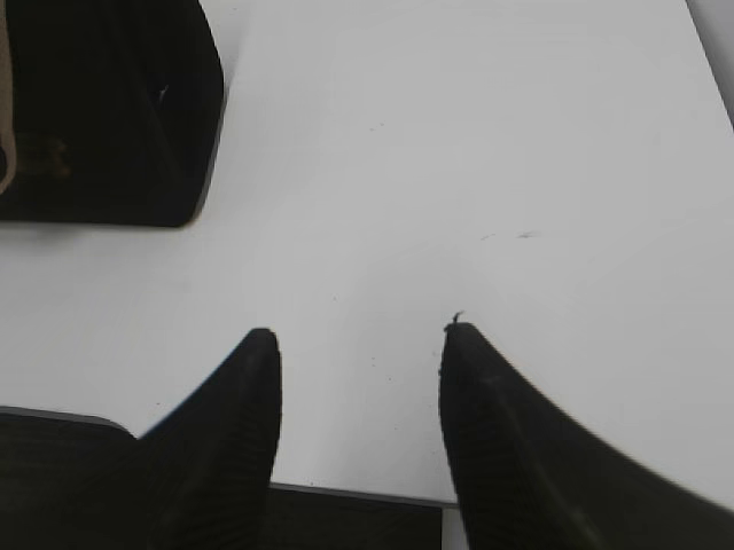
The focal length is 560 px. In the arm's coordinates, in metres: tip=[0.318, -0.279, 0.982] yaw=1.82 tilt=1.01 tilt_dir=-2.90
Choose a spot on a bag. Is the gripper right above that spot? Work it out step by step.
Bag: pixel (110, 115)
Spot straight below the gripper: (352, 524)
Error right in the image ≈ -0.139 m
Error up in the image ≈ 0.203 m
Image right, in the arm's axes = (cos(yaw), sin(yaw)) = (cos(1.82), sin(1.82)) = (-0.247, 0.969)
Image up, in the arm's axes = (-sin(yaw), cos(yaw)) = (-0.969, -0.247)
Move = error right * image right + error up * image up = -0.139 * (-0.247, 0.969) + 0.203 * (-0.969, -0.247) = (-0.162, -0.185) m
New position = tip + move = (0.318, -0.279) + (-0.162, -0.185) = (0.156, -0.464) m
Distance to move = sqrt((-0.162)^2 + (-0.185)^2) = 0.246 m
Lined up (within 0.02 m)? 0.246 >= 0.02, so no
